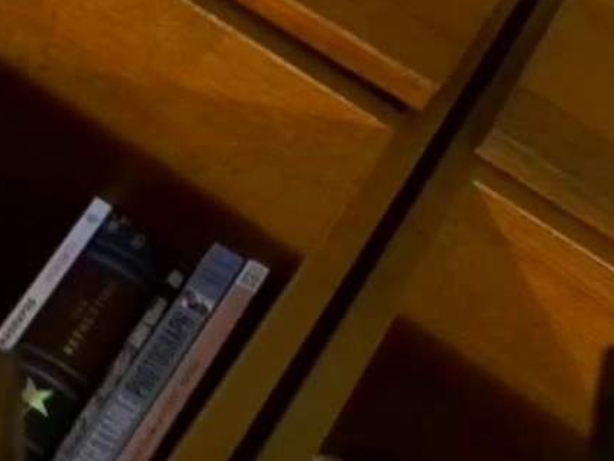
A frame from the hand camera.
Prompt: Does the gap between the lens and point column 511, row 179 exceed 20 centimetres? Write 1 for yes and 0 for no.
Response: 1

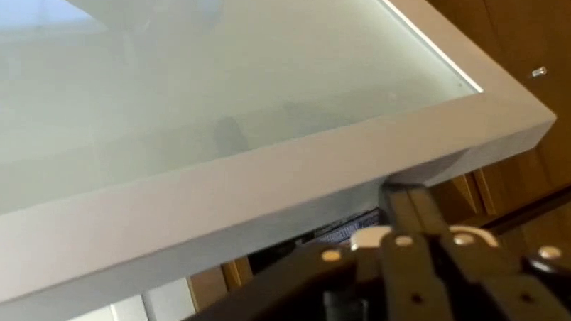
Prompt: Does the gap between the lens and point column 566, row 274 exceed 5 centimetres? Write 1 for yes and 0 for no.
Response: 1

